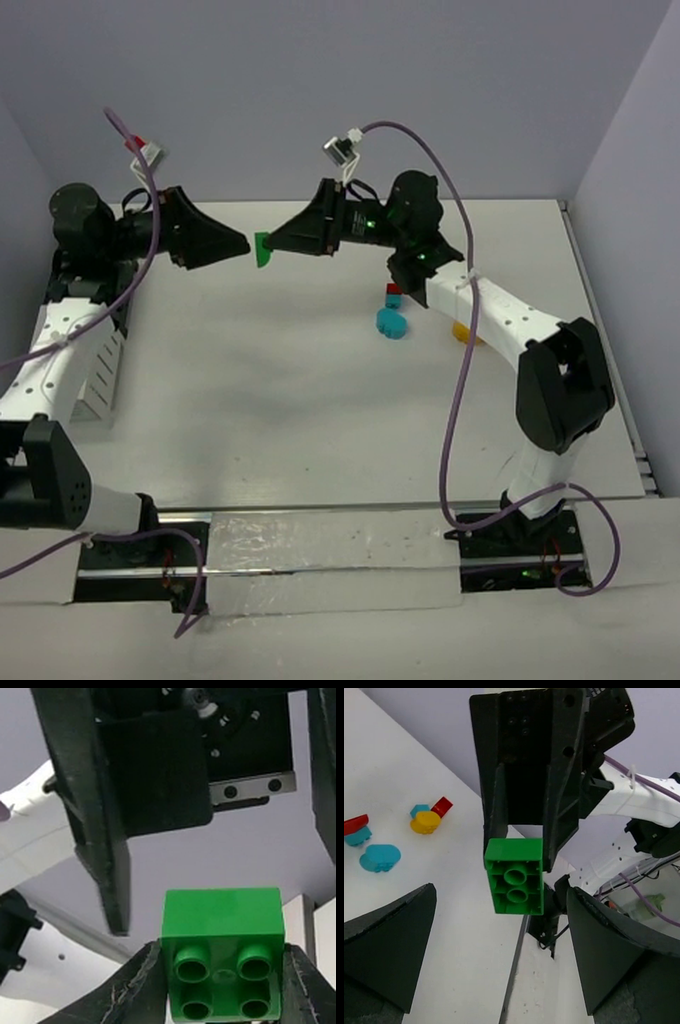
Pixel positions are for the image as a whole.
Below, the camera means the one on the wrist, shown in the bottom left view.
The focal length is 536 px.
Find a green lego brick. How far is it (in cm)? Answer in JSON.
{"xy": [223, 955], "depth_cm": 13.7}
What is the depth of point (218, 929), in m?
0.135
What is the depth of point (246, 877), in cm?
81.1
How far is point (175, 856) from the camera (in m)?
0.792
